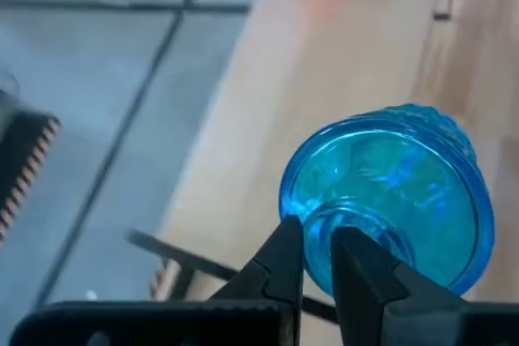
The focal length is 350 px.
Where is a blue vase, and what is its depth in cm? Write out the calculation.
Position in the image: (382, 175)
Endpoints: (279, 199), (488, 199)
Span in the image = 488 - 279 = 209 px
True span ≈ 6.4 cm
Distance from the camera = focal length · true span / span in the image = 350 · 6.4 / 209 = 10.7 cm
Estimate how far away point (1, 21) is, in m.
2.793
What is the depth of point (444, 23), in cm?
47.2
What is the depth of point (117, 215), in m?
1.651
